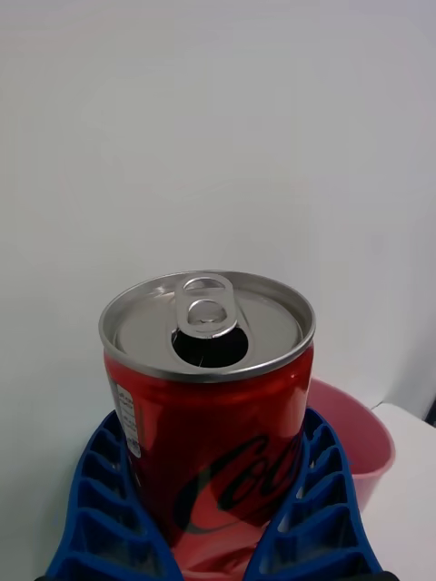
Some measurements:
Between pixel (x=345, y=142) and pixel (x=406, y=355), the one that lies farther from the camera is pixel (x=406, y=355).
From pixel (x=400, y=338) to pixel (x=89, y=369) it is 26.6 inches.
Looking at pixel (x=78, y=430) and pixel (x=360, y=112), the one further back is pixel (x=360, y=112).
